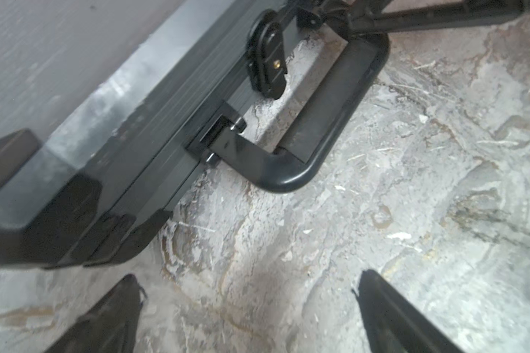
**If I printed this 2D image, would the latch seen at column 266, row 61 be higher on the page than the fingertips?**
Yes.

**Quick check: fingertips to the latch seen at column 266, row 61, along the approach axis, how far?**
9.8 centimeters.

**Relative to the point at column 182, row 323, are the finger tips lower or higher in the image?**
Higher.

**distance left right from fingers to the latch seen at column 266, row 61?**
1.0 centimeters to the right.

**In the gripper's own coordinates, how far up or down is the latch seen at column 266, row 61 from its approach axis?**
5.9 centimeters up.

